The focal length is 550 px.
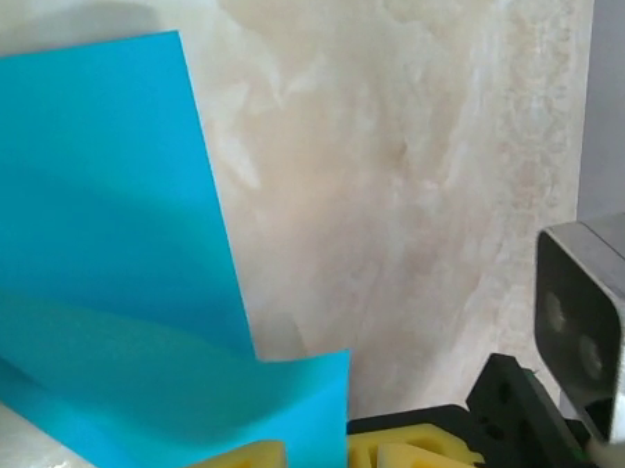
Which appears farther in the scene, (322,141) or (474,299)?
(474,299)

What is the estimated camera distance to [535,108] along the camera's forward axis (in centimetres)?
35.7

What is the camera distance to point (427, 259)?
0.23 m

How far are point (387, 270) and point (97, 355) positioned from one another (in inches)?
4.87

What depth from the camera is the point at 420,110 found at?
216 millimetres

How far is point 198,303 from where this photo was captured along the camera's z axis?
0.417 ft

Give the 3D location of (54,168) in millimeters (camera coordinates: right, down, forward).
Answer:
(-44, -11, 95)

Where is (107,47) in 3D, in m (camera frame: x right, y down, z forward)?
(-0.037, -0.034, 0.102)

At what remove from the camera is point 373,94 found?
186 mm

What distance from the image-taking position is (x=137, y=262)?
11.1 cm

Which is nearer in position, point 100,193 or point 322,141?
point 100,193

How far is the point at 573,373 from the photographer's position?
0.393ft

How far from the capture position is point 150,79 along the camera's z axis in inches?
4.28

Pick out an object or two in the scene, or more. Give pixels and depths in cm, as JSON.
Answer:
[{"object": "paper", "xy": [61, 237], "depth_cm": 9.7}]

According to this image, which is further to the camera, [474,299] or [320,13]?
[474,299]

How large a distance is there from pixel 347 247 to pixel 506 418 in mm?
72

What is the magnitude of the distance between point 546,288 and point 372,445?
0.06 metres

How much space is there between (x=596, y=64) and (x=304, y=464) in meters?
0.57
